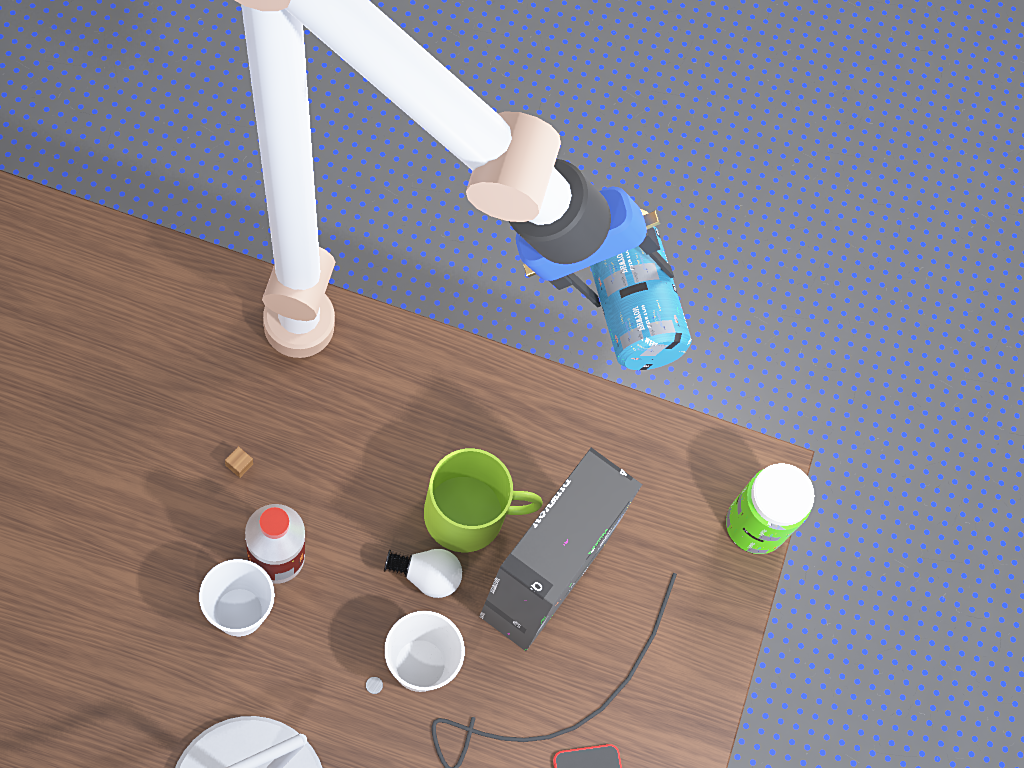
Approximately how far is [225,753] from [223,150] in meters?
1.263

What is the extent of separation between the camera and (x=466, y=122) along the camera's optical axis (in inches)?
54.54

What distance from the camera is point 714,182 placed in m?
2.916

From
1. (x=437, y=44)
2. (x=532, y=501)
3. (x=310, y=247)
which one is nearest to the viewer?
(x=310, y=247)

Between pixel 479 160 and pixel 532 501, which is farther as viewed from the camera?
pixel 532 501

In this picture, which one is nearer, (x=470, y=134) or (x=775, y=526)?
(x=470, y=134)

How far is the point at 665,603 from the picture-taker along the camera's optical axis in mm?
1961

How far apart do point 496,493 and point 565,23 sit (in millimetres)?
1251

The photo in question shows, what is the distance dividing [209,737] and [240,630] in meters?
0.120

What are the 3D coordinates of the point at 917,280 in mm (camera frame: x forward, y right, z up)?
(2895, 661, 169)

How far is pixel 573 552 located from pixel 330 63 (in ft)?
4.617

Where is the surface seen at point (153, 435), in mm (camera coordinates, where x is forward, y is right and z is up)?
(1967, -397, -57)

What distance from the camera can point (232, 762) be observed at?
1.838 meters

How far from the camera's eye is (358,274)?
279.0 centimetres

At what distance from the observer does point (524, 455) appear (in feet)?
6.585

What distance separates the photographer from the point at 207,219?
2.794m

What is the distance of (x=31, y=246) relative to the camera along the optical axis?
2028 mm
